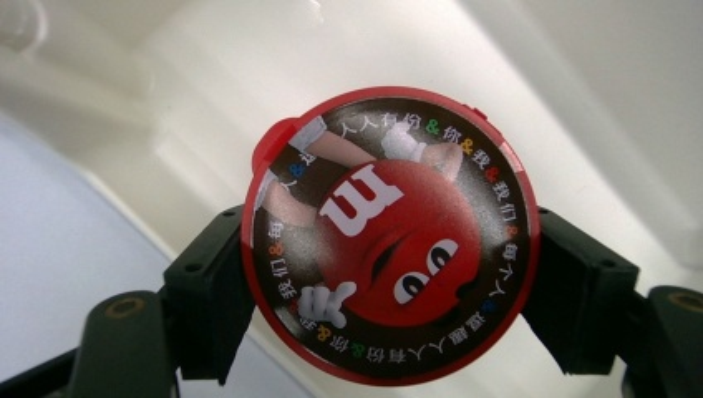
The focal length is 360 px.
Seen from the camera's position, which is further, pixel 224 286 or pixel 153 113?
pixel 153 113

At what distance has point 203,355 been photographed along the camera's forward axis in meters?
0.068

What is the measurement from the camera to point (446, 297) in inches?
3.08

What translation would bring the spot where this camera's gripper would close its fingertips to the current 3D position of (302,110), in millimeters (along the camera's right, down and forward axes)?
(-32, -49, 61)

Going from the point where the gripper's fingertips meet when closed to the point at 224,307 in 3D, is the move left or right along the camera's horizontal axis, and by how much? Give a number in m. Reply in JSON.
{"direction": "left", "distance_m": 0.034}

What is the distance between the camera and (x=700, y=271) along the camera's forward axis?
200 millimetres

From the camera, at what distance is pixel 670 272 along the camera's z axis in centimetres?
20.6

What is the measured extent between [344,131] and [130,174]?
0.132 meters

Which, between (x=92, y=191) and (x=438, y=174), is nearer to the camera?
(x=438, y=174)

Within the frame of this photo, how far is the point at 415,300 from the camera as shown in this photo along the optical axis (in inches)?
3.08

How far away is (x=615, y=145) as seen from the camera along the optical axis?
195mm

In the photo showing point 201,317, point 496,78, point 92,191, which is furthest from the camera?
point 496,78

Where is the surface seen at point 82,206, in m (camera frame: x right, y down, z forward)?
(-0.121, 0.003, 0.161)

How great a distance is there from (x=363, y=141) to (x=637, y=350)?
64mm

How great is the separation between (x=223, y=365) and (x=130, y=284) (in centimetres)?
12.1

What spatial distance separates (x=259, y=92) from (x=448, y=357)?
0.140 metres

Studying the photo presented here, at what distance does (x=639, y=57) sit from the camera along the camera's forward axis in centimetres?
17.1

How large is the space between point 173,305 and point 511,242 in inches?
2.73

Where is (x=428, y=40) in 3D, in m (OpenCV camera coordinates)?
(0.039, -0.080, 0.181)

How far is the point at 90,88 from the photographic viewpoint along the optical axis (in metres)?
0.124

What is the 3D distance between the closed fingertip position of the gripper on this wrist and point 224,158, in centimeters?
9.2

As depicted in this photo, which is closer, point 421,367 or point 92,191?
point 421,367

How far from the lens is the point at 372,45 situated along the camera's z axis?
0.177m

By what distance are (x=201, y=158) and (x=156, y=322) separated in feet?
0.397

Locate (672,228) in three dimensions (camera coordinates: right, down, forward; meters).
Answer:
(0.182, 0.017, 0.203)

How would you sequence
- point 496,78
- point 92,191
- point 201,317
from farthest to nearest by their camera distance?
point 496,78 → point 92,191 → point 201,317

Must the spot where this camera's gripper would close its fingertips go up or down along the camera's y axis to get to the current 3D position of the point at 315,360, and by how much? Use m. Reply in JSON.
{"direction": "down", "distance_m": 0.029}
